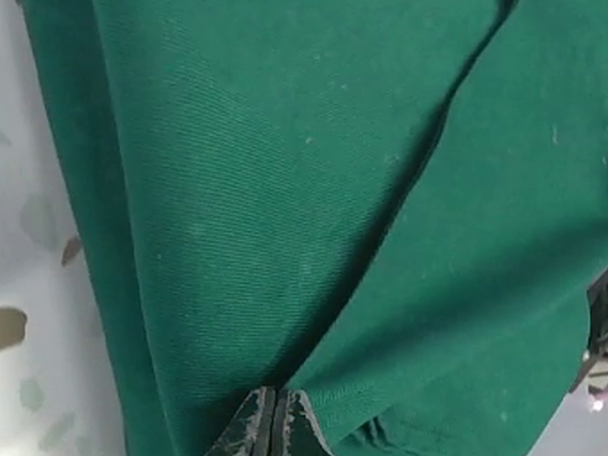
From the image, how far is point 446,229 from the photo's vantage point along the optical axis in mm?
213

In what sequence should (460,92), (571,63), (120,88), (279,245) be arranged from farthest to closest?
(571,63), (460,92), (279,245), (120,88)

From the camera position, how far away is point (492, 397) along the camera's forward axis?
260 mm

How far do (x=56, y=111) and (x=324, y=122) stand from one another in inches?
2.59

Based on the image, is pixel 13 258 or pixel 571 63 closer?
pixel 13 258

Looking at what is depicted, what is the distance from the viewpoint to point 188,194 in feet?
0.484

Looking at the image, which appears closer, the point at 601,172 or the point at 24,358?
the point at 24,358

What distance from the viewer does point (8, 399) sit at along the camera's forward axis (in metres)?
0.195

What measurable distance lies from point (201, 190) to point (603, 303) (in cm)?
47.6

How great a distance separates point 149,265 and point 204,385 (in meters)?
0.030

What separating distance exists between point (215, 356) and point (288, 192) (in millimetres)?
42

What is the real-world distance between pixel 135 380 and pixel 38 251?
0.045 meters

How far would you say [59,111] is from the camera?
0.174 meters

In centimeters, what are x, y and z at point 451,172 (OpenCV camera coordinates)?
(4.5, -1.7, 21.2)

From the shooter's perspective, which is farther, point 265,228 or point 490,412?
point 490,412

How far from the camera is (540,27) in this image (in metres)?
0.238

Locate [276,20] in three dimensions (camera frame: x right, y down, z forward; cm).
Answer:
(-0.6, -4.6, 16.0)

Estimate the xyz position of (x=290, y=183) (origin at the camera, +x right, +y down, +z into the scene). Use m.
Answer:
(-0.003, -0.010, 0.166)

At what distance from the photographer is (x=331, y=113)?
175mm

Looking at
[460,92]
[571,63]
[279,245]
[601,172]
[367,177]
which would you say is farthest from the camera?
[601,172]

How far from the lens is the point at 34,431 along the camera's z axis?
0.667ft

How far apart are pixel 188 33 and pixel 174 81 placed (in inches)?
0.40

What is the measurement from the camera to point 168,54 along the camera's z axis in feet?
0.466
